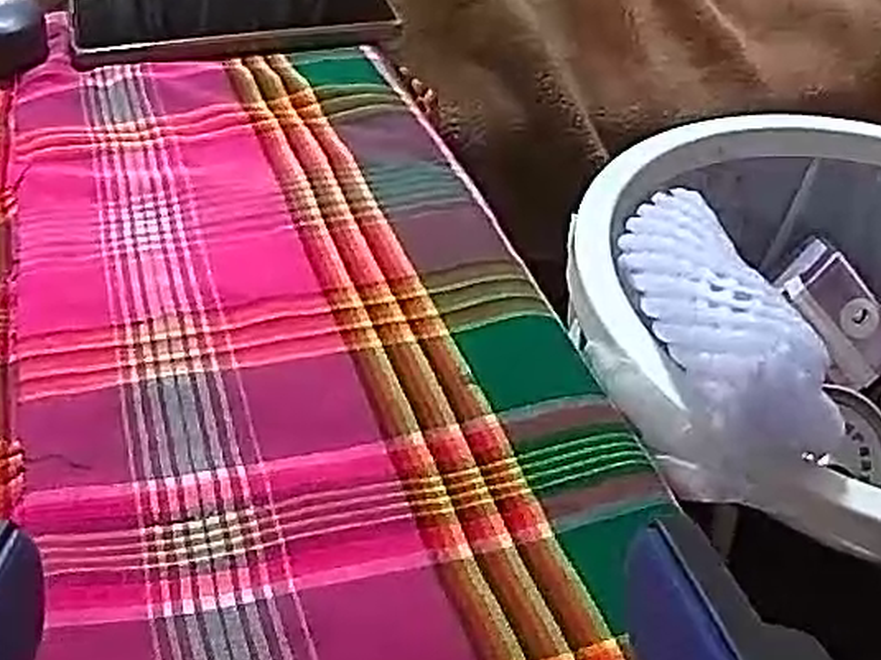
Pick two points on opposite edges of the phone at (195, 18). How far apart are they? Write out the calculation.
Physical size ≈ 15.7 cm
Endpoints: (71, 30), (388, 1)
Size in pixels = sqrt((388 - 71)^2 + (30 - 1)^2) = 318 px
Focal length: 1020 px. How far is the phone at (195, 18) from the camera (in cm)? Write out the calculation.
Distance = focal length * physical size / size in pixels = 1020 * 15.7 / 318 = 50.4 cm
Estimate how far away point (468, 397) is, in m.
0.273
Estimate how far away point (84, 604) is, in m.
0.215
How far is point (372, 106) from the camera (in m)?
0.415
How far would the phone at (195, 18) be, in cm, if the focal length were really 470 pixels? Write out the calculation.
Distance = focal length * physical size / size in pixels = 470 * 15.7 / 318 = 23.2 cm
